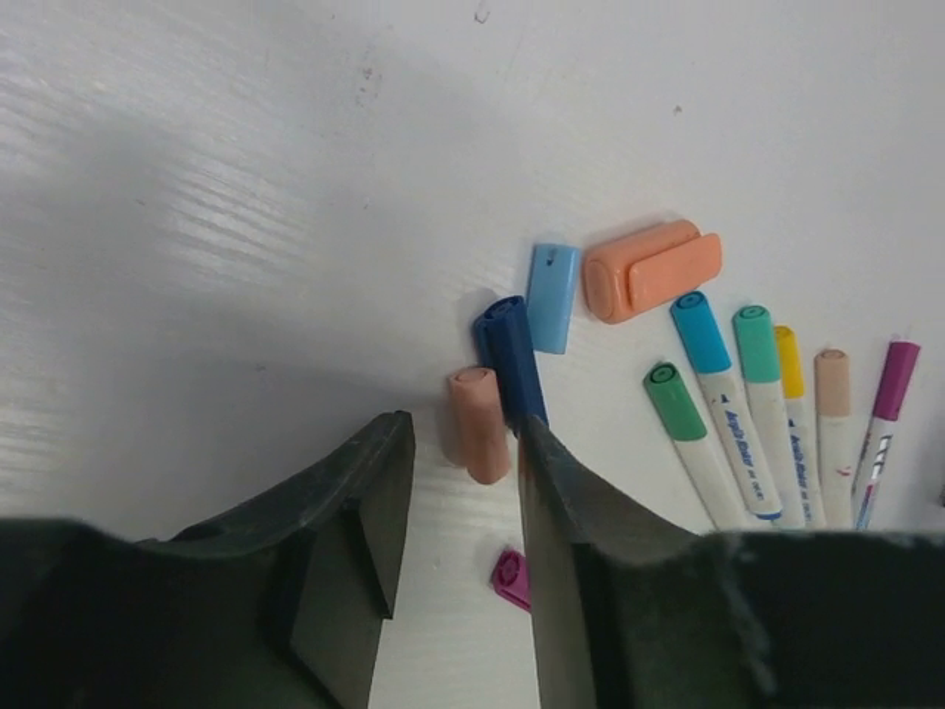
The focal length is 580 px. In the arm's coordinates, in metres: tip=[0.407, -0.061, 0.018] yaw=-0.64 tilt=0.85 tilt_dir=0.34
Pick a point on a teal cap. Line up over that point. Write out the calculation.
Teal cap: at (753, 321)
Spot straight below the gripper: (447, 415)
Offset right in the image ≈ 0.130 m
Offset up in the image ≈ 0.016 m
Image right, in the arm's axes = (cos(yaw), sin(yaw)) = (cos(-0.64), sin(-0.64)) = (0.802, -0.597)
Image up, in the arm's axes = (-sin(yaw), cos(yaw)) = (0.597, 0.802)
Move = offset right * image right + offset up * image up = 0.130 * (0.802, -0.597) + 0.016 * (0.597, 0.802) = (0.114, -0.065) m
New position = tip + move = (0.407, -0.061) + (0.114, -0.065) = (0.521, -0.126) m
Distance to move = sqrt(0.114^2 + (-0.065)^2) = 0.131 m
Lined up already (within 0.02 m)? 0.131 >= 0.02, so no
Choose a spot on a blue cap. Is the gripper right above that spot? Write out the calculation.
Blue cap: at (694, 318)
Spot straight below the gripper: (447, 415)
Offset right in the image ≈ 0.095 m
Offset up in the image ≈ 0.020 m
Image right, in the arm's axes = (cos(yaw), sin(yaw)) = (cos(-0.64), sin(-0.64)) = (0.802, -0.597)
Image up, in the arm's axes = (-sin(yaw), cos(yaw)) = (0.597, 0.802)
Move = offset right * image right + offset up * image up = 0.095 * (0.802, -0.597) + 0.020 * (0.597, 0.802) = (0.088, -0.041) m
New position = tip + move = (0.407, -0.061) + (0.088, -0.041) = (0.495, -0.102) m
Distance to move = sqrt(0.088^2 + (-0.041)^2) = 0.097 m
Lined up (within 0.02 m)? 0.097 >= 0.02, so no
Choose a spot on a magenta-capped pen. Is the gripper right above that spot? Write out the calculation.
Magenta-capped pen: at (904, 353)
Spot straight below the gripper: (447, 415)
Offset right in the image ≈ 0.265 m
Offset up in the image ≈ -0.011 m, after correcting for the viewing angle (in raw pixels, the point is above the landing spot)
Image right, in the arm's axes = (cos(yaw), sin(yaw)) = (cos(-0.64), sin(-0.64)) = (0.802, -0.597)
Image up, in the arm's axes = (-sin(yaw), cos(yaw)) = (0.597, 0.802)
Move = offset right * image right + offset up * image up = 0.265 * (0.802, -0.597) + (-0.011) * (0.597, 0.802) = (0.206, -0.167) m
New position = tip + move = (0.407, -0.061) + (0.206, -0.167) = (0.613, -0.228) m
Distance to move = sqrt(0.206^2 + (-0.167)^2) = 0.265 m
Lined up (within 0.02 m)? 0.265 >= 0.02, so no
